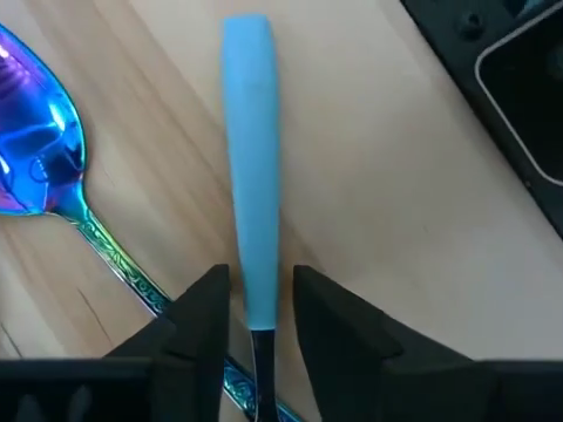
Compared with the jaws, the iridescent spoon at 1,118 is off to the left.
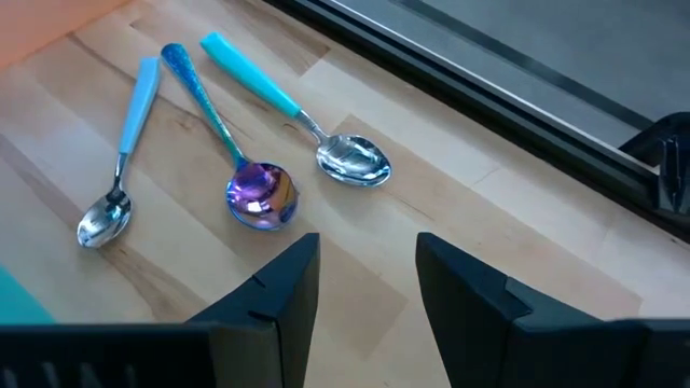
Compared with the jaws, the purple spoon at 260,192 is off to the left.
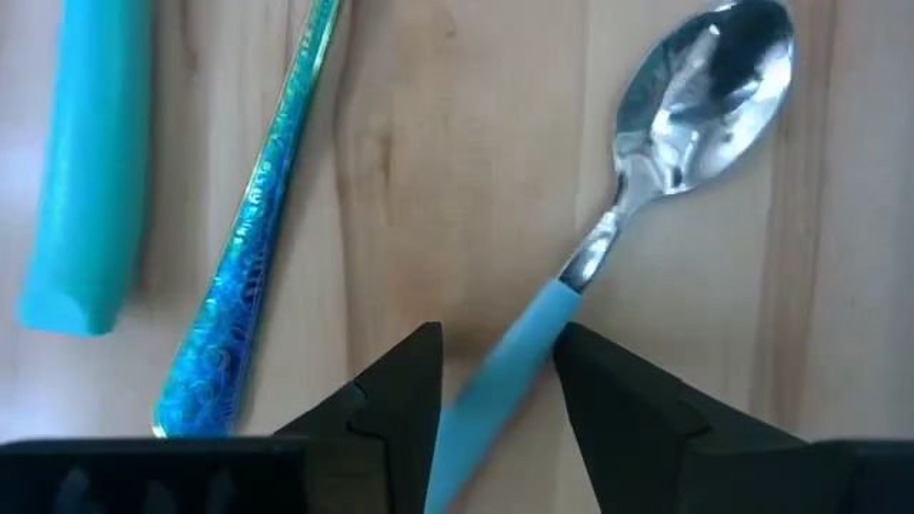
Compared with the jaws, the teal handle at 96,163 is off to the left.
